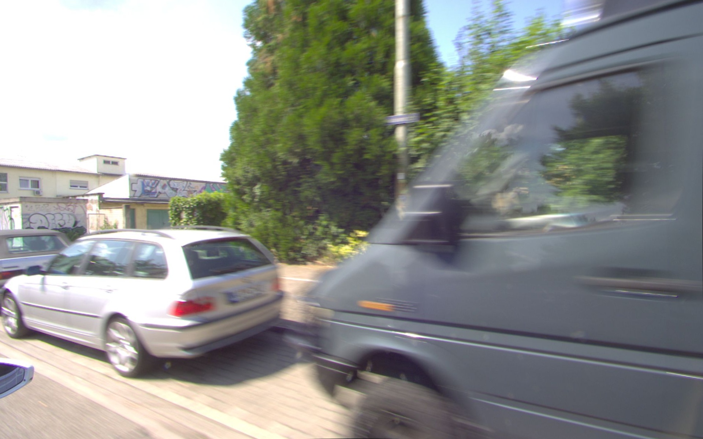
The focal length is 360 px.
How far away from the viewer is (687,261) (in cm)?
120

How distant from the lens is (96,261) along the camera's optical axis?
4275mm

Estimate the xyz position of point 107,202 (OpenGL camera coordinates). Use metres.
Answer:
(-15.68, 1.49, -23.05)

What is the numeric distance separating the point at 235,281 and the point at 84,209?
22.7 metres

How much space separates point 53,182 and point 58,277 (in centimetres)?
5103

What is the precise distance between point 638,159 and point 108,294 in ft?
15.9

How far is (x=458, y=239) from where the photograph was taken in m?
1.55

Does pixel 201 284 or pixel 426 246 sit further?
pixel 201 284

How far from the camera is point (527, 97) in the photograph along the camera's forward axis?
4.99 ft

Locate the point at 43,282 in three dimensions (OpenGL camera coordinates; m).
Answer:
(-3.83, -0.68, -4.47)

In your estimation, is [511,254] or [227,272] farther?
[227,272]

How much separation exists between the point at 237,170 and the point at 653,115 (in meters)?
10.3

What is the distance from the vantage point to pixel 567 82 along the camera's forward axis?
1.40 metres

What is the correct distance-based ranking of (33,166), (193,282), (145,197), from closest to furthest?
(193,282)
(145,197)
(33,166)

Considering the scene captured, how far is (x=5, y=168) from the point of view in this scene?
39.7m

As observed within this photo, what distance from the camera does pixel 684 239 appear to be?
51.0 inches

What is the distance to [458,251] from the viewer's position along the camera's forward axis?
5.22ft

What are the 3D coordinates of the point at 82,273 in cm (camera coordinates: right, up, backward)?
(-312, -53, -417)

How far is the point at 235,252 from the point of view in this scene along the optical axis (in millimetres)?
4905

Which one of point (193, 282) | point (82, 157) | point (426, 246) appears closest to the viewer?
point (426, 246)

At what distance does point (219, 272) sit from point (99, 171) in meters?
54.1

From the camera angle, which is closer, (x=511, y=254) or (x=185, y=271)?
(x=511, y=254)

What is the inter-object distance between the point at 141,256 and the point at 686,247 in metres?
4.35
